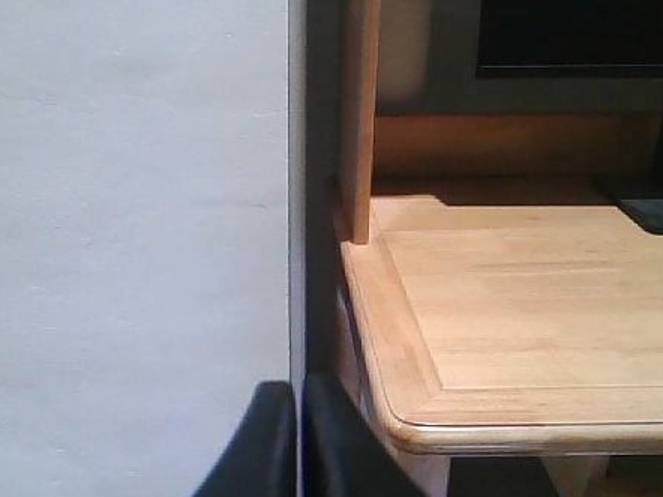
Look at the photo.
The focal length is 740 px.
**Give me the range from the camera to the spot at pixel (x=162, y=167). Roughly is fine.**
0.70 metres

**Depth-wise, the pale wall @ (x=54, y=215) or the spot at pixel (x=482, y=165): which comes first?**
The pale wall @ (x=54, y=215)

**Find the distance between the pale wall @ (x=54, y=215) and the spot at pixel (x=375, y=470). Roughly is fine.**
0.68 metres

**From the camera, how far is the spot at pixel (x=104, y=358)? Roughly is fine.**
0.77 metres

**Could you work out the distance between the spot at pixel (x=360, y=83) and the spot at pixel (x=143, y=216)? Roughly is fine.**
0.24 metres

